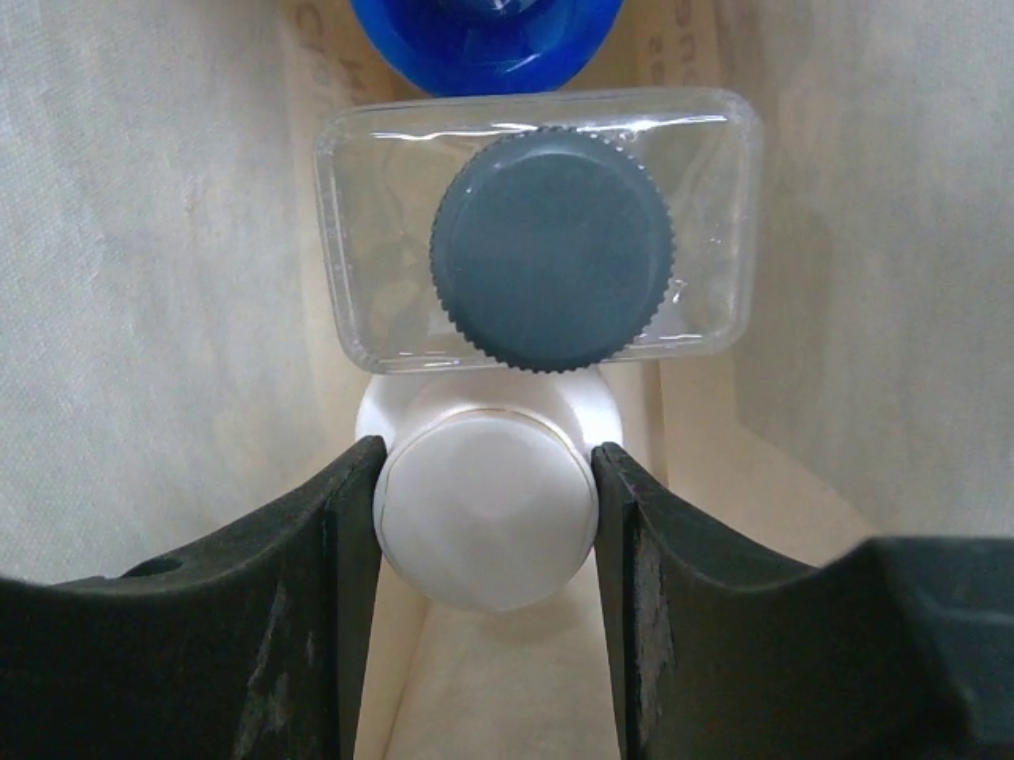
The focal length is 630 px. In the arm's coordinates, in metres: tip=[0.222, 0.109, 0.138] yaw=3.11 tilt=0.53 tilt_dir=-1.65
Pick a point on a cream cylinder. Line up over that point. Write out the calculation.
Cream cylinder: pixel (488, 475)
Going straight down, the gripper lands at: (506, 445)
Gap right in the image ≈ -0.003 m
Gap up in the image ≈ 0.006 m (as if seen from straight overhead; perspective puts the point's pixel below the landing spot)
Image right, in the arm's axes = (cos(yaw), sin(yaw)) = (cos(3.11), sin(3.11)) = (-1.000, 0.032)
Image up, in the arm's axes = (-sin(yaw), cos(yaw)) = (-0.032, -1.000)
Move = gap right · image right + gap up · image up = -0.003 · (-1.000, 0.032) + 0.006 · (-0.032, -1.000) = (0.003, -0.006) m
Goal = tip + move = (0.222, 0.109) + (0.003, -0.006) = (0.225, 0.103) m
Length of the move = √(0.003² + (-0.006)²) = 0.007 m
Lined up before moving (within 0.02 m)? 0.007 < 0.02, so yes
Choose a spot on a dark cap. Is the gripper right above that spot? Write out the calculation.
Dark cap: pixel (539, 238)
Going straight down, the gripper lands at: (506, 445)
Gap right in the image ≈ 0.004 m
Gap up in the image ≈ 0.055 m
Image right, in the arm's axes = (cos(yaw), sin(yaw)) = (cos(3.11), sin(3.11)) = (-1.000, 0.032)
Image up, in the arm's axes = (-sin(yaw), cos(yaw)) = (-0.032, -1.000)
Move = gap right · image right + gap up · image up = 0.004 · (-1.000, 0.032) + 0.055 · (-0.032, -1.000) = (-0.006, -0.055) m
Goal = tip + move = (0.222, 0.109) + (-0.006, -0.055) = (0.216, 0.054) m
Length of the move = √((-0.006)² + (-0.055)²) = 0.055 m
Lined up (within 0.02 m)? 0.055 ≥ 0.02, so no
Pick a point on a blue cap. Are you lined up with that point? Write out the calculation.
Blue cap: pixel (484, 32)
Going straight down, the gripper lands at: (506, 445)
Gap right in the image ≈ -0.004 m
Gap up in the image ≈ 0.087 m
Image right, in the arm's axes = (cos(yaw), sin(yaw)) = (cos(3.11), sin(3.11)) = (-1.000, 0.032)
Image up, in the arm's axes = (-sin(yaw), cos(yaw)) = (-0.032, -1.000)
Move = gap right · image right + gap up · image up = -0.004 · (-1.000, 0.032) + 0.087 · (-0.032, -1.000) = (0.001, -0.087) m
Goal = tip + move = (0.222, 0.109) + (0.001, -0.087) = (0.223, 0.022) m
Length of the move = √(0.001² + (-0.087)²) = 0.087 m
Lined up (within 0.02 m)? 0.087 ≥ 0.02, so no
